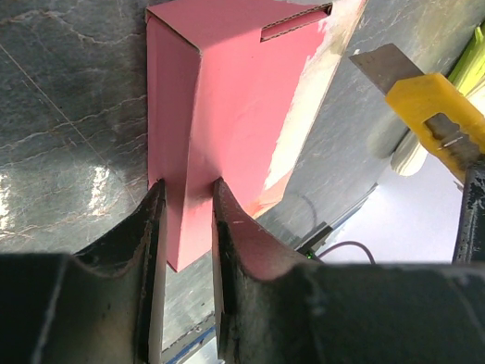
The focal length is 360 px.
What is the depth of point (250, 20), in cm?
10.3
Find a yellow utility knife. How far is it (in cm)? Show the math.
Pixel: (446, 123)
Edges: (405, 122), (446, 80)
Size in the image = √((446 − 405)² + (122 − 80)²) = 59 px
Physical size ≈ 2.1 cm
Distance from the camera = focal length × physical size ÷ size in the image = 360 × 2.1 ÷ 59 = 12.8 cm
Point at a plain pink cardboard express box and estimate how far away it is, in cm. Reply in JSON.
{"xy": [245, 54], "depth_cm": 10.3}
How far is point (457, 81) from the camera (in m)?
0.50
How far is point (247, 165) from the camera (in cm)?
15.1
